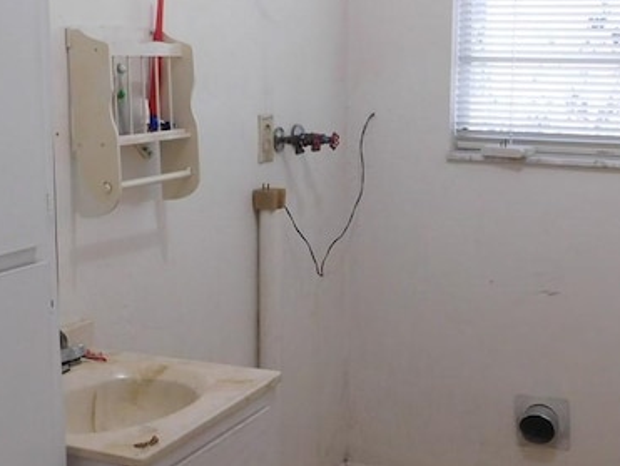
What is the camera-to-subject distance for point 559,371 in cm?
329

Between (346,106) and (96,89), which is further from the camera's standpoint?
(346,106)

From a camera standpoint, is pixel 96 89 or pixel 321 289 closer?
pixel 96 89

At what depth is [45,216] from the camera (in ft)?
5.38

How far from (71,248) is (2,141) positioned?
2.29 feet

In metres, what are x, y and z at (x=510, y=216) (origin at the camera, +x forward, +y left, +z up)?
(3.27, -0.59, 0.05)

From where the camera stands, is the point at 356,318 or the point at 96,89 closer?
the point at 96,89

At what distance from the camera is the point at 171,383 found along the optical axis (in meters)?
2.11

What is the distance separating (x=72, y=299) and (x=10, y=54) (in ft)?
2.60

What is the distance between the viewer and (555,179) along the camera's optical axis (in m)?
3.20

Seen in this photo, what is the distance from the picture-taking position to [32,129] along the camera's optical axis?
5.25 feet

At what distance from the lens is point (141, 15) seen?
7.83ft

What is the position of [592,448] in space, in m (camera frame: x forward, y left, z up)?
(3.30, -0.83, -0.63)

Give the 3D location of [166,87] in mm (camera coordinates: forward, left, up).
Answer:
(2400, 309, 313)

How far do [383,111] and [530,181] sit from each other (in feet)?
1.61

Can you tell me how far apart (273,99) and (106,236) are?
802mm

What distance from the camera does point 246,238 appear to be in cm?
292

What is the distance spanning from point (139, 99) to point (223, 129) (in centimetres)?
42

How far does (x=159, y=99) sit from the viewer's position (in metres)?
2.39

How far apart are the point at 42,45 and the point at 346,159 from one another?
189cm

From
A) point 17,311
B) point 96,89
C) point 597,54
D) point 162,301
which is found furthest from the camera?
point 597,54

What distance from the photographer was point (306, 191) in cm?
320

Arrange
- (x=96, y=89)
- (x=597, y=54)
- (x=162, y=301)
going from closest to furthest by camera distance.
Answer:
(x=96, y=89) < (x=162, y=301) < (x=597, y=54)
